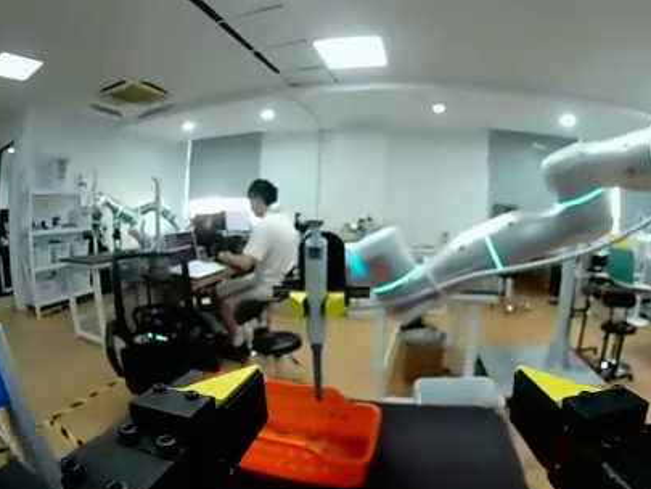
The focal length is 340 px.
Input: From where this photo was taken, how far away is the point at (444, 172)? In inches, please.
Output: Looks like 193.2 inches.
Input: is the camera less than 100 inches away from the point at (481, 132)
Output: No.
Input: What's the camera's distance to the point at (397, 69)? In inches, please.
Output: 125.3 inches.
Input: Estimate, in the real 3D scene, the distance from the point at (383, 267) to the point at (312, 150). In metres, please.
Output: approx 5.089 metres
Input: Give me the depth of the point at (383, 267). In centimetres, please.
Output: That's 61.9 centimetres.
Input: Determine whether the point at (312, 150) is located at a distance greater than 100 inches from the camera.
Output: Yes.
